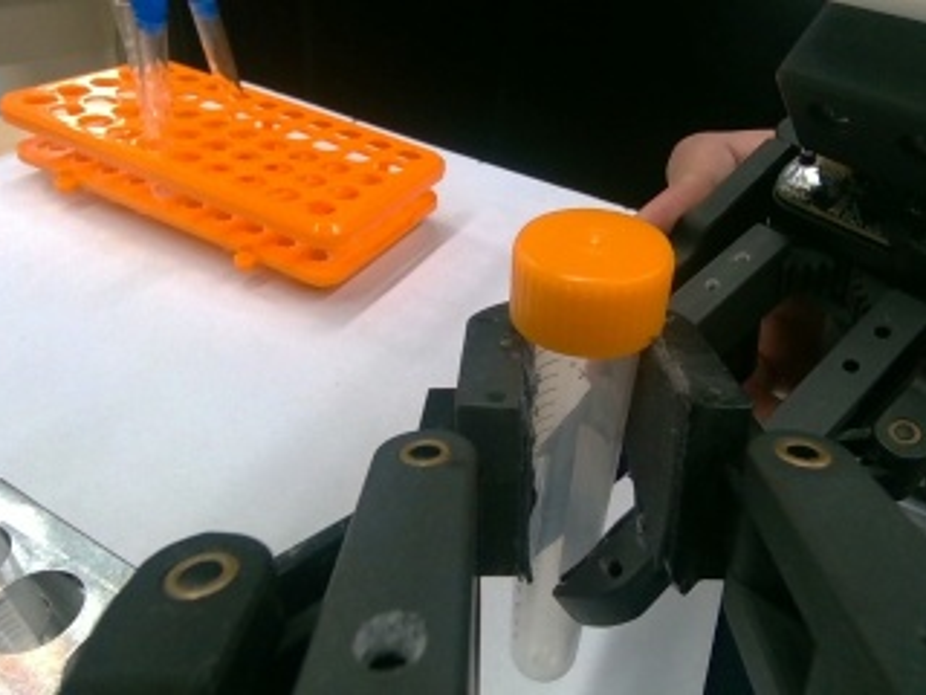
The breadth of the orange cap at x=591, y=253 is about two centimetres.
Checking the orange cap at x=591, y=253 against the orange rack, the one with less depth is the orange cap.
